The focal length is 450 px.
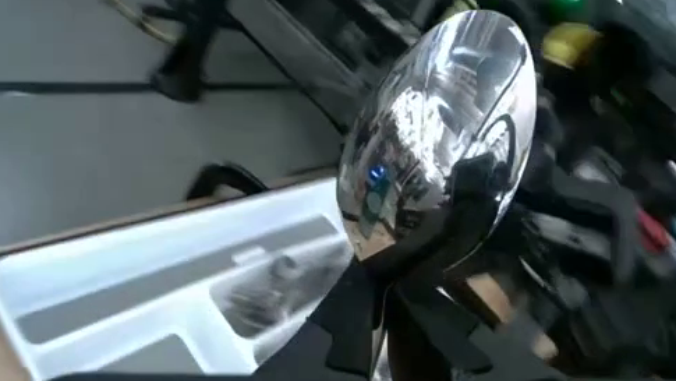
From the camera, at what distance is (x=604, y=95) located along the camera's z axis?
0.914ft

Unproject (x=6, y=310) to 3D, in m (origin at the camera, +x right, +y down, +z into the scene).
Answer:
(-0.191, 0.069, 0.249)

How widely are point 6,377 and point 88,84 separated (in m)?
1.878

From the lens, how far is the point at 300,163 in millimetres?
2333

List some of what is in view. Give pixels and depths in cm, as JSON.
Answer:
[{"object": "polished spoon", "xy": [441, 136], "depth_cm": 9.2}]

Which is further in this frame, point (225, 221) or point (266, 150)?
point (266, 150)

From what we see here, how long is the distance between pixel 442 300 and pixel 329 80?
3.340 metres

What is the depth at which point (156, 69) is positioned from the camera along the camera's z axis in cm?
217.3

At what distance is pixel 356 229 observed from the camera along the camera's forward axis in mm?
104

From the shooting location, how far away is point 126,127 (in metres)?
1.789

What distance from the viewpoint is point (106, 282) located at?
33.8cm

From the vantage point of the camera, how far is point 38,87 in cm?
168.2

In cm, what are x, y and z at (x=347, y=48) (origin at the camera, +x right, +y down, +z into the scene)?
(6.3, -97.5, 315.2)

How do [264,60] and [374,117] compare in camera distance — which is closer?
[374,117]

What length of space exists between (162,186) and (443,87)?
170.8cm

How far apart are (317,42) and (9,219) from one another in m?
2.775

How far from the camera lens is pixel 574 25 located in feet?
0.813

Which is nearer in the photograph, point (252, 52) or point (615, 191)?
point (615, 191)
